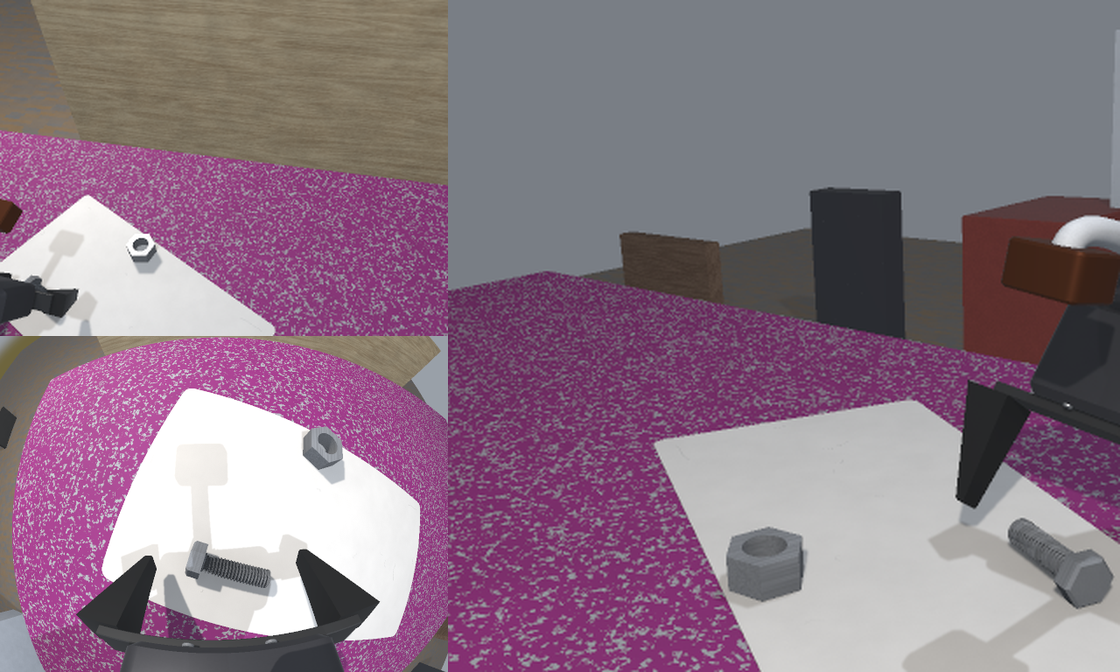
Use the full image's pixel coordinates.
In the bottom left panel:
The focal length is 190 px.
Compute the norm of the vector from the bolt near <224, 568> to the nut near <328, 444>. I need it in centimeters. Answer in JSON.
Answer:
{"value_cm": 16.4}
Which one is deeper in the image, the nut near <328, 444> or the bolt near <224, 568>? Answer in JSON.
Answer:
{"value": "nut"}
distance camera pixel <389, 535>
I need it in centimeters. Answer in JSON.
Answer:
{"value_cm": 16.9}
Please tell me the depth of pixel <336, 370> as seen from the camera. I need it in centimeters. Answer in JSON.
Answer:
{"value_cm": 22.3}
Straight-line distance, pixel <18, 545> to pixel <296, 462> in centimeters? Answer in JSON.
Answer:
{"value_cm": 35.3}
Can you tell me whether pixel <93, 350> or pixel <18, 545> is closer to the camera? Answer in JSON.
Answer:
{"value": "pixel <18, 545>"}
